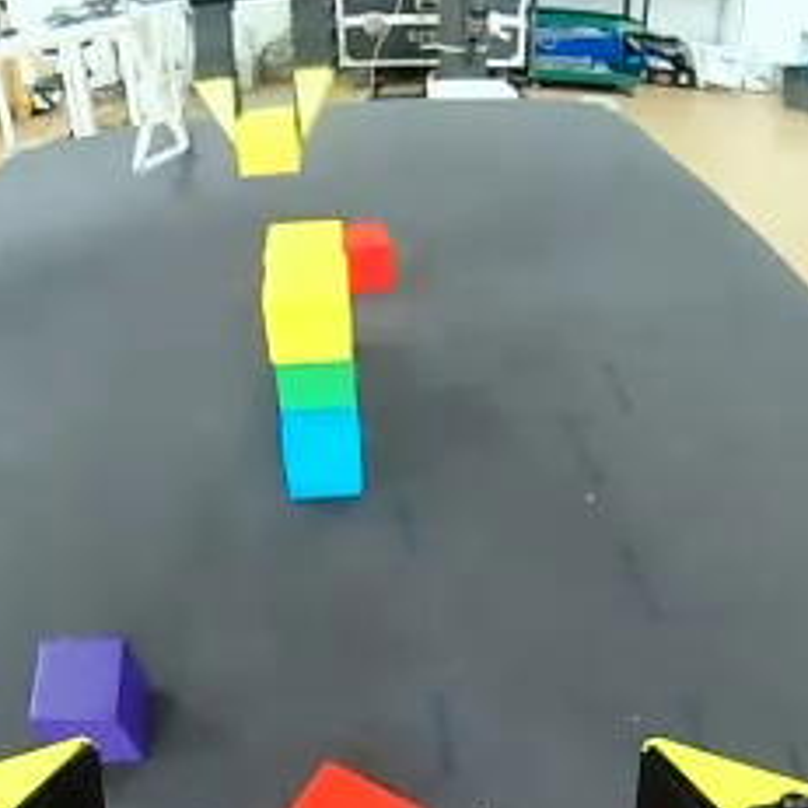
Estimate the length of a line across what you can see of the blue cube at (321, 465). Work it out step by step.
Physical size ≈ 3.6 cm
Opposite edges: (321, 410), (321, 498)
Size in the image = 498 − 410 = 88 px
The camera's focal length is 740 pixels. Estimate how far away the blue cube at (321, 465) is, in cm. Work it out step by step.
Distance = focal length × physical size ÷ size in the image = 740 × 3.6 ÷ 88 = 30.3 cm
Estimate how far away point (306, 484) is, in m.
0.296
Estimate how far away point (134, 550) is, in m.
0.282
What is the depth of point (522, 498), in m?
0.299
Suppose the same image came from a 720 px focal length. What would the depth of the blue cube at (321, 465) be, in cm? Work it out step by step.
Distance = focal length × physical size ÷ size in the image = 720 × 3.6 ÷ 88 = 29.5 cm
